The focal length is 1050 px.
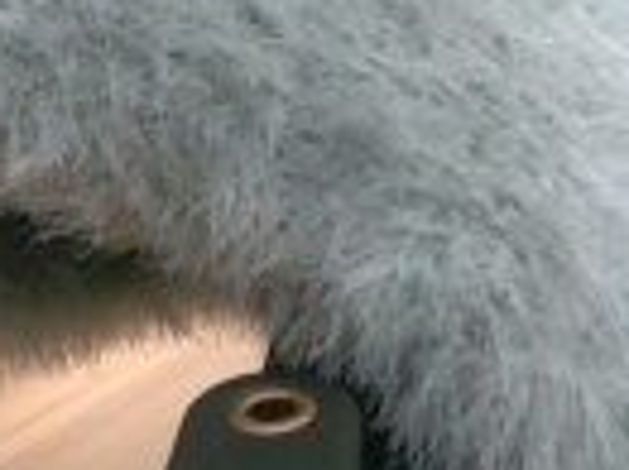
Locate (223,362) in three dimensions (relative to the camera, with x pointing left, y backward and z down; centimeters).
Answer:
(2.6, -31.3, 3.7)

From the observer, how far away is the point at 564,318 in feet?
0.248

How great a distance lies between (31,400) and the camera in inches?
11.55

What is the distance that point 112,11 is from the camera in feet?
0.289

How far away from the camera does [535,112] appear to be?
7.7 centimetres

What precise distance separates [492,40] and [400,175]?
0.48 inches

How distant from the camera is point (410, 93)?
7.6 cm

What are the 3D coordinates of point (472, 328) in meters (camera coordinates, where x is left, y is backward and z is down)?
(-0.012, -0.076, 0.007)

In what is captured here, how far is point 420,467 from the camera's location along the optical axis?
7.8 cm

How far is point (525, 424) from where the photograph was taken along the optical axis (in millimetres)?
75

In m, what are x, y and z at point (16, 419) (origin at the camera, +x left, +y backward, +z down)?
(0.079, -0.290, 0.050)

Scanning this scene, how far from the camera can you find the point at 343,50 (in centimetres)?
7.5

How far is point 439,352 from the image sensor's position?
0.077 m
